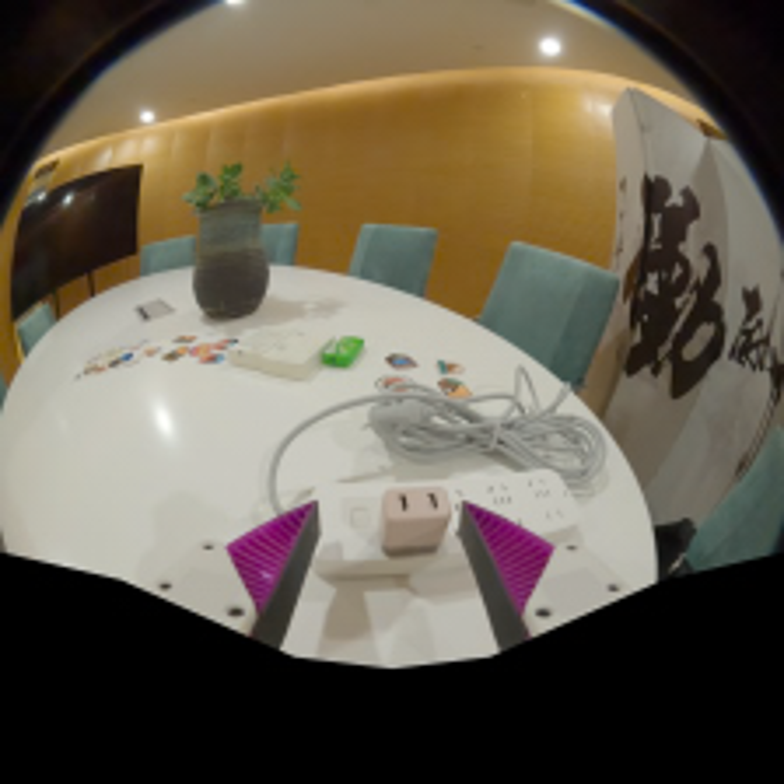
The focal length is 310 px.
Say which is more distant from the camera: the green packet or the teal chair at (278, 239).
The teal chair is further away.
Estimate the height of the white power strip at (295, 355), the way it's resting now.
It's 3 cm tall.
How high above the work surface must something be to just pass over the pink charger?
Its top is 8 cm up.
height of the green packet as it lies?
Its top is 2 cm up.
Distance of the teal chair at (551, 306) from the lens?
About 87 cm from the camera.
